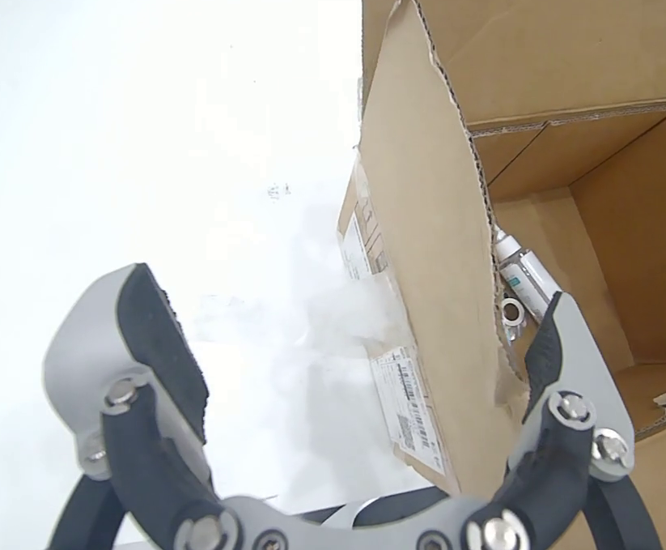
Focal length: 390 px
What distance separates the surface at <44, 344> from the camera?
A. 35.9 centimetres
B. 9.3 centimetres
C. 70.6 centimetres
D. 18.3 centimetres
A. 35.9 centimetres
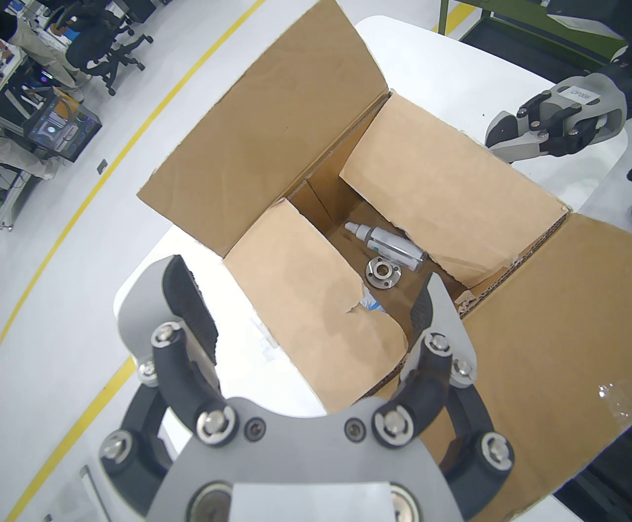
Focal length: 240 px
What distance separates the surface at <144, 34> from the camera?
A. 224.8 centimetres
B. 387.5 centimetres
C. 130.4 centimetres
A. 224.8 centimetres
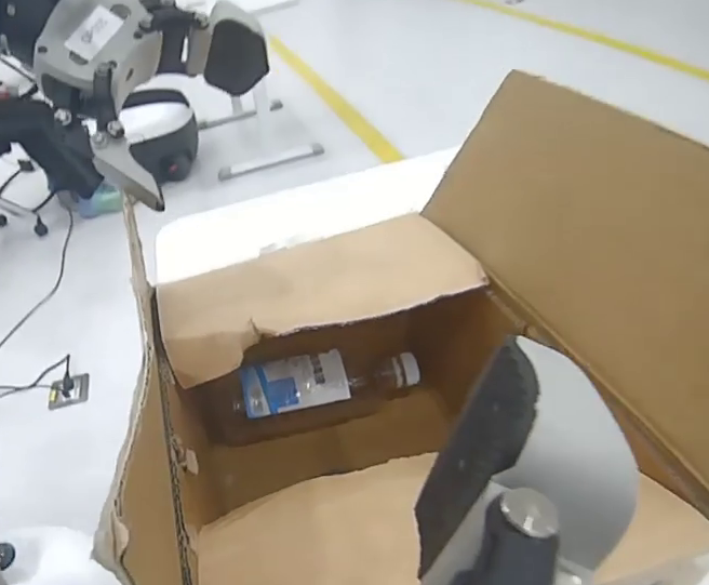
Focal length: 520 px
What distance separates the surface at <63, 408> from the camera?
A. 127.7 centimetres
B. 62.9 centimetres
A. 127.7 centimetres
